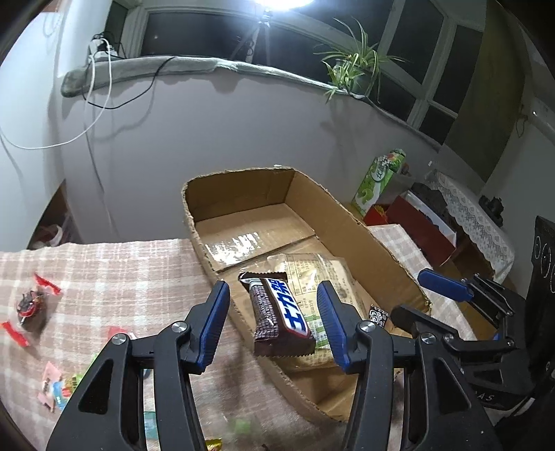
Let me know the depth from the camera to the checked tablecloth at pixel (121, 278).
Approx. 0.170 metres.

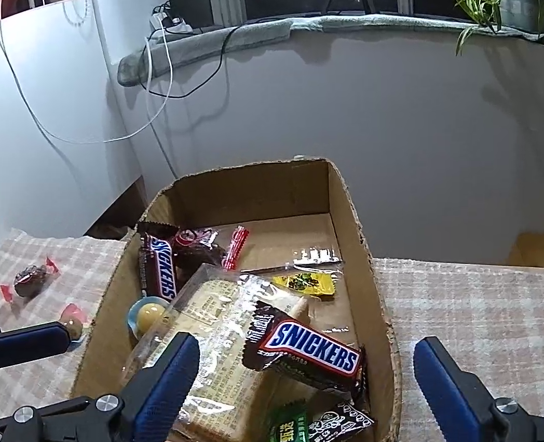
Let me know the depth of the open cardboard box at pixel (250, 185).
Approx. 0.310 metres.

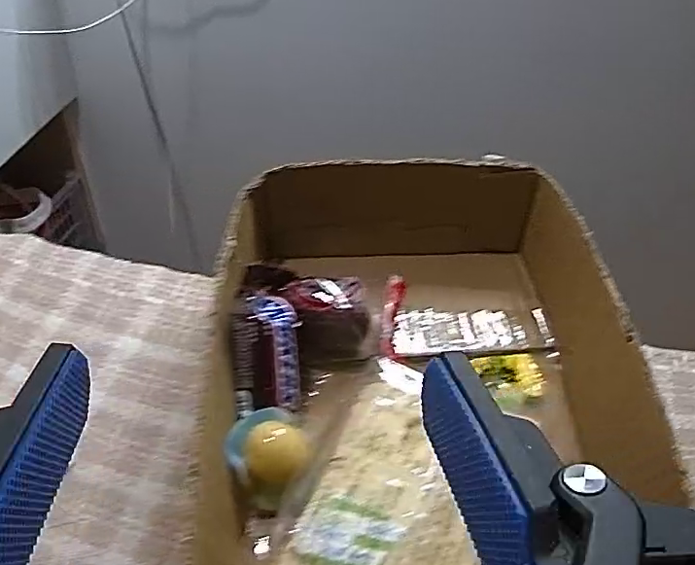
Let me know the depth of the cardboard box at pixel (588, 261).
Approx. 0.270 metres.

